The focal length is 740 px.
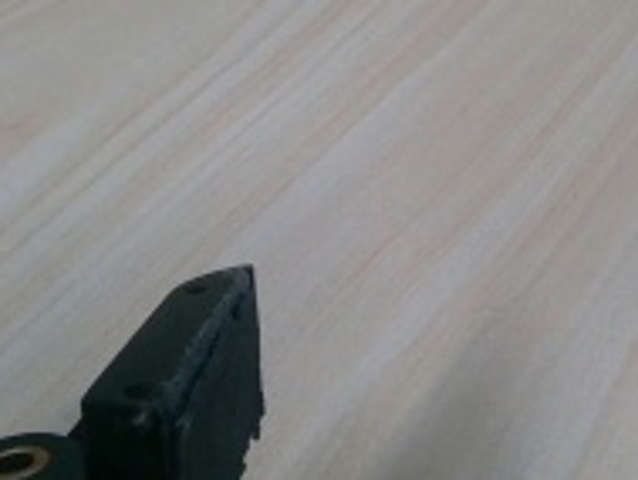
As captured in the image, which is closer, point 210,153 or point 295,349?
point 295,349

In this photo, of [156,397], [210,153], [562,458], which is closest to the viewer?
[156,397]

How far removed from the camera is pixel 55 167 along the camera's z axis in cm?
16.4

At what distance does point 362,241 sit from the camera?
6.42 inches

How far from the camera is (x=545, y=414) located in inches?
5.70

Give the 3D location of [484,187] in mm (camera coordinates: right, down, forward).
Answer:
(41, -13, 176)

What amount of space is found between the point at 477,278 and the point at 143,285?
0.071 meters

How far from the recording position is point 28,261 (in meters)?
0.151

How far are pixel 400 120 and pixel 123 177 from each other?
0.222ft

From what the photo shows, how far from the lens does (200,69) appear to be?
185 mm

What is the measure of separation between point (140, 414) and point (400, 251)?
102mm

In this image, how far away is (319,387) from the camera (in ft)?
0.469

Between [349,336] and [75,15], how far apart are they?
106 mm

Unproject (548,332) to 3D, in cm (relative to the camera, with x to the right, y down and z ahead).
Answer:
(5.1, 2.0, 15.6)

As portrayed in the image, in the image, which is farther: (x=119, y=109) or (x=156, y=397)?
(x=119, y=109)

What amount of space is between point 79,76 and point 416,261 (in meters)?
0.089

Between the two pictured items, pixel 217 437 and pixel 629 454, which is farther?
pixel 629 454

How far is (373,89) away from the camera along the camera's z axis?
0.621 ft

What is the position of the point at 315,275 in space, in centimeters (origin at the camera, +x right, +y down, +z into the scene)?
(0.0, 0.8, 15.7)

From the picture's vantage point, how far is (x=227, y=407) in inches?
3.32

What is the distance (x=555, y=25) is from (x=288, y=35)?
8.1 centimetres

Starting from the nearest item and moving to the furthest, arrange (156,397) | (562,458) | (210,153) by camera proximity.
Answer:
(156,397)
(562,458)
(210,153)

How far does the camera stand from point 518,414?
0.473 ft
